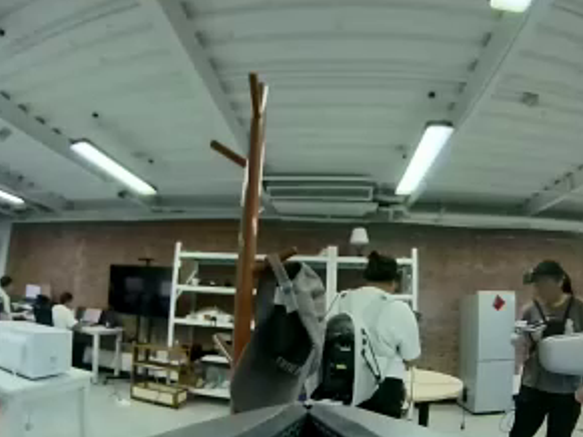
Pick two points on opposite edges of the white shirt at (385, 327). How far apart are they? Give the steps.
Physical size ≈ 47.8 cm
Endpoints: (358, 288), (409, 361)
Size in the image = √((409 − 358)² + (361 − 288)²) = 89 px
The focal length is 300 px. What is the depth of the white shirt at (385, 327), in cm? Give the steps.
Depth = focal length × physical size ÷ size in the image = 300 × 47.8 ÷ 89 = 161.1 cm
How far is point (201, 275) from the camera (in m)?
4.045
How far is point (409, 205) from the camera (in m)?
3.844
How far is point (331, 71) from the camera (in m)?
1.937
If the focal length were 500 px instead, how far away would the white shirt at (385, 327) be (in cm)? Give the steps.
Depth = focal length × physical size ÷ size in the image = 500 × 47.8 ÷ 89 = 268.5 cm
